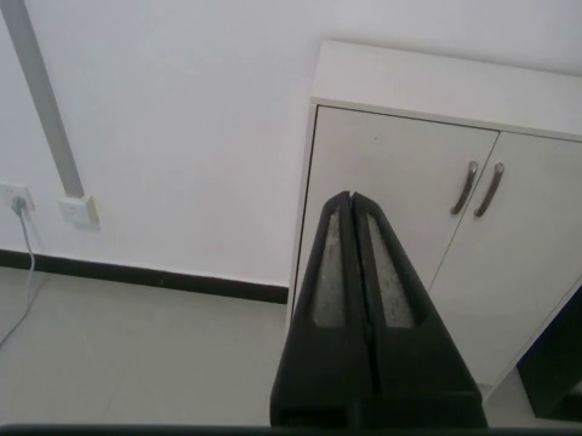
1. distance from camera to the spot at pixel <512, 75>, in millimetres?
626 mm
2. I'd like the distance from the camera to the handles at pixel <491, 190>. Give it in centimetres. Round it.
52 cm
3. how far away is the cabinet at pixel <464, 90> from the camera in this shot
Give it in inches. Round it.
21 in
